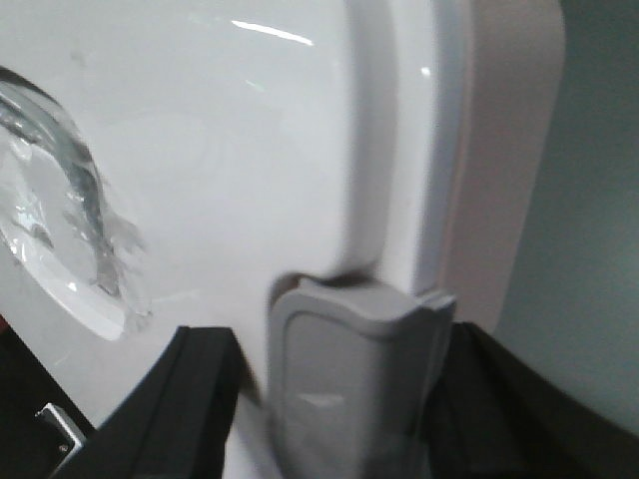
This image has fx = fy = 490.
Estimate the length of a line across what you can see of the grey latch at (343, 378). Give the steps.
Actual size ≈ 3.3 cm
Endpoints: (267, 377), (434, 381)
Size in the image = √((434 − 267)² + (381 − 377)²) = 167 px
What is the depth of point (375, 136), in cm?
7.7
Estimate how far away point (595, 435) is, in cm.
7.2
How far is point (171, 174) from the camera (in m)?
0.109
